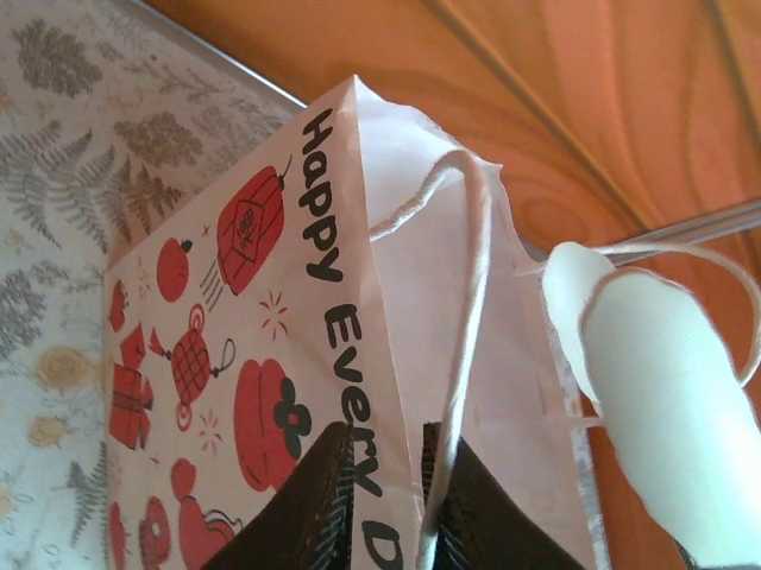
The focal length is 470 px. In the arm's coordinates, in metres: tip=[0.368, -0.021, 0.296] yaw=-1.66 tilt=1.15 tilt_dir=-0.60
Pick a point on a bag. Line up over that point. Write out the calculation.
Bag: at (270, 327)
Going straight down, the gripper lands at: (36, 487)
Offset right in the picture ≈ 0.022 m
Offset up in the picture ≈ 0.054 m
Picture right, in the arm's axes = (cos(yaw), sin(yaw)) = (cos(-1.66), sin(-1.66)) = (-0.089, -0.996)
Picture up, in the arm's axes = (-sin(yaw), cos(yaw)) = (0.996, -0.089)
Move = offset right · picture right + offset up · picture up = 0.022 · (-0.089, -0.996) + 0.054 · (0.996, -0.089) = (0.052, -0.027) m
New position = tip + move = (0.368, -0.021) + (0.052, -0.027) = (0.420, -0.048) m
Distance to move = √(0.052² + (-0.027)²) = 0.059 m
Lined up before moving (within 0.02 m)? 0.059 ≥ 0.02, so no
